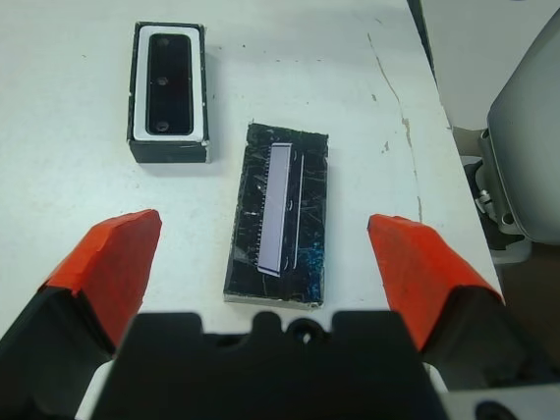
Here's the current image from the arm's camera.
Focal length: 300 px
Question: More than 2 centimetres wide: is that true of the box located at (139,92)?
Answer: yes

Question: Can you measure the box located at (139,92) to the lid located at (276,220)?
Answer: 12.1 centimetres

